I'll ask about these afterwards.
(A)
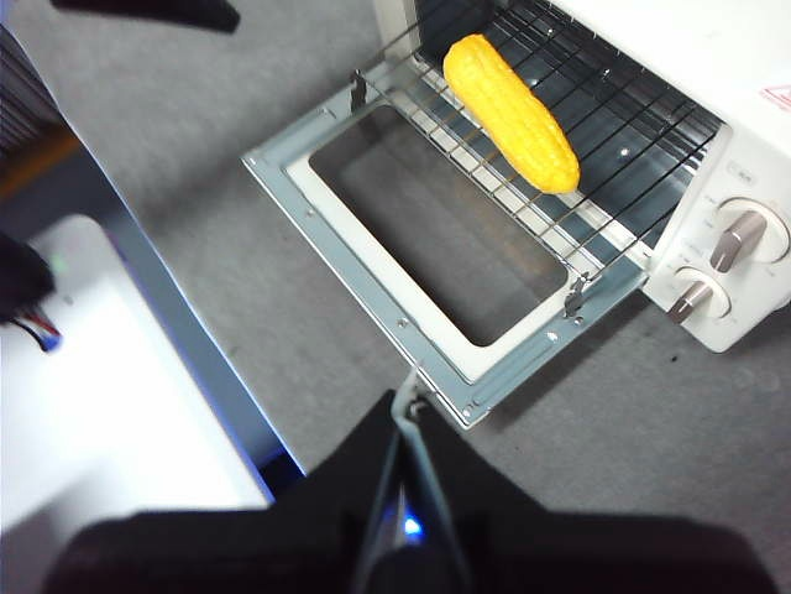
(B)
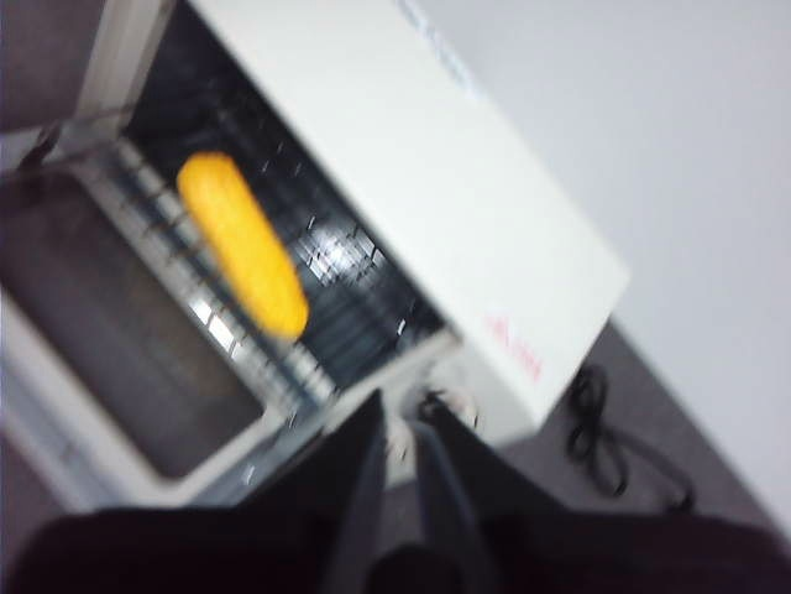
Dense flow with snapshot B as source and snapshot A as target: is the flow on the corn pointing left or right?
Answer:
right
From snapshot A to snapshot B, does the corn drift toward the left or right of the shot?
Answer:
left
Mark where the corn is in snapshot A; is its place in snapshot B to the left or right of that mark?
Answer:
left
